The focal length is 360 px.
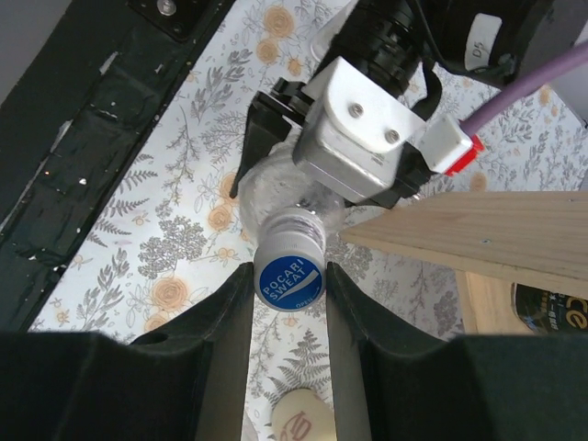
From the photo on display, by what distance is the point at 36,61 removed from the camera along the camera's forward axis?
1.170 ft

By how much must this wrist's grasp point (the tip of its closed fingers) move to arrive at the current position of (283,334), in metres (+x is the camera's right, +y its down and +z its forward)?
(-0.013, 0.128, 0.333)

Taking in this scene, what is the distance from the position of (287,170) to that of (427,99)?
91 mm

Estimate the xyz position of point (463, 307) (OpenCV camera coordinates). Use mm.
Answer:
(153, 75, 324)

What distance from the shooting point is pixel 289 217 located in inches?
6.18

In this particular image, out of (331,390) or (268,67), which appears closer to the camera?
(331,390)

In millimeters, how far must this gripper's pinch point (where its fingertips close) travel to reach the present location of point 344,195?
44

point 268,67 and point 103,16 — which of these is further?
point 268,67

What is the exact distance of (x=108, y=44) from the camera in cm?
38.0

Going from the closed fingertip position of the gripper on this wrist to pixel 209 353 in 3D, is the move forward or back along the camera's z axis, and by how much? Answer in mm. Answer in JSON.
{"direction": "back", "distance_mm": 109}

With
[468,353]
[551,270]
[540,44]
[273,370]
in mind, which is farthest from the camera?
[273,370]

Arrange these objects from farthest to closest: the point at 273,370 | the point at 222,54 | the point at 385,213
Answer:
1. the point at 385,213
2. the point at 273,370
3. the point at 222,54

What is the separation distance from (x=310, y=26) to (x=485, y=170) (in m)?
0.371

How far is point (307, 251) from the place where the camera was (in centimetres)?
13.9

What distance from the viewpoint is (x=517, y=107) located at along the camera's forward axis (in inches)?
24.57

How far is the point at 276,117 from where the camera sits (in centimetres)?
19.9

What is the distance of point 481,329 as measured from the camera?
12.67 inches

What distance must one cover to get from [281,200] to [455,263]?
201 millimetres

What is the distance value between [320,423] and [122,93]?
416mm

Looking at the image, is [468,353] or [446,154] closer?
[468,353]

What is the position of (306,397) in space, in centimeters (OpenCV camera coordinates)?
(1.6, 22.6, 46.9)

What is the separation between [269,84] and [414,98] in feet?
0.751

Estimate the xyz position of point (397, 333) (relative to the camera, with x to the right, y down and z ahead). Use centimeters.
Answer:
(2.2, 2.3, 7.6)

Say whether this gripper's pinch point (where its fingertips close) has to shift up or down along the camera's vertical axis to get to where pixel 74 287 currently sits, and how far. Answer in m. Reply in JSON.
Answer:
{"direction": "down", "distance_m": 0.048}

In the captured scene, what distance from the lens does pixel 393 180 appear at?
0.512 feet

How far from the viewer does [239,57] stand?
43.2 cm

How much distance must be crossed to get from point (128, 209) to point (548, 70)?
38.8 centimetres
